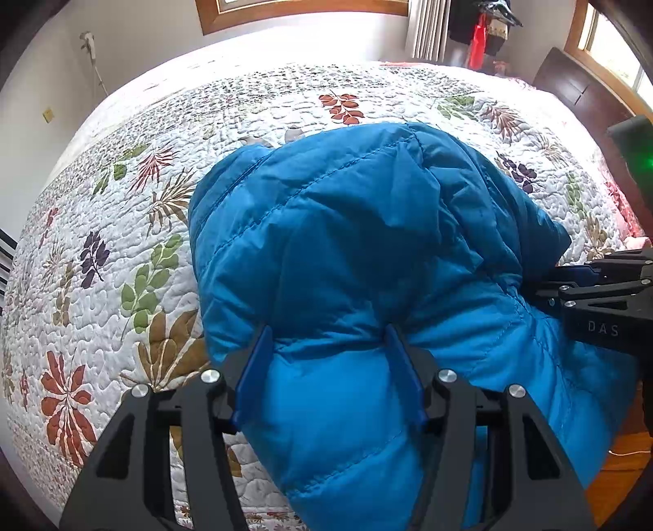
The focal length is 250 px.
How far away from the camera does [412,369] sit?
0.267ft

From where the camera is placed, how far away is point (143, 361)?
0.159 m

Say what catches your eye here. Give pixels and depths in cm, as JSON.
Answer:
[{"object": "blue puffer jacket", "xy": [347, 245], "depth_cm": 11.2}]

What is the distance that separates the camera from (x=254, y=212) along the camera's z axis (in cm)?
11.9

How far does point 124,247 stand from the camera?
211 mm

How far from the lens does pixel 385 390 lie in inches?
3.76

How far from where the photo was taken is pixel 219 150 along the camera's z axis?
0.864ft

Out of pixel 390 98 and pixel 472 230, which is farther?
pixel 390 98

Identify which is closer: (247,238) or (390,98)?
(247,238)

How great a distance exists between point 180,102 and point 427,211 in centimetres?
51.1

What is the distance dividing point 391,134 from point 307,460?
0.527 ft

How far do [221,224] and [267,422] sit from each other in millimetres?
103

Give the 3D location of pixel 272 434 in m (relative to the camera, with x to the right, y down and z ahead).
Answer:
(-0.023, 0.069, 0.087)

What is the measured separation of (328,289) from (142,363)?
17.8cm

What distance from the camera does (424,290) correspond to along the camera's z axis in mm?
114

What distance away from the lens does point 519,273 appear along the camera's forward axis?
0.397 ft

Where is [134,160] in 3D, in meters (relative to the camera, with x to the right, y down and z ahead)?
(-0.306, -0.171, 0.281)

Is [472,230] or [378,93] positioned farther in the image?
[378,93]
